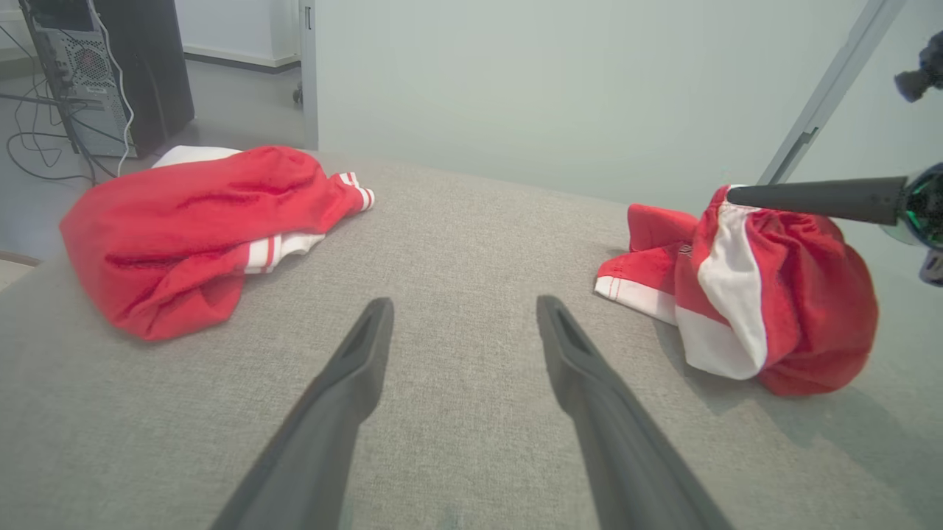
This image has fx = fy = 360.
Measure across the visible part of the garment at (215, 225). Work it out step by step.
True size ≈ 17.7 cm
Edges: (85, 290), (323, 173)
Size in the image = √((323 - 85)² + (290 - 173)²) = 265 px
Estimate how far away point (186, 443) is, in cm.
16.0
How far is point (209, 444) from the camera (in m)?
0.16
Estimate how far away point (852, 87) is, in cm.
65.9
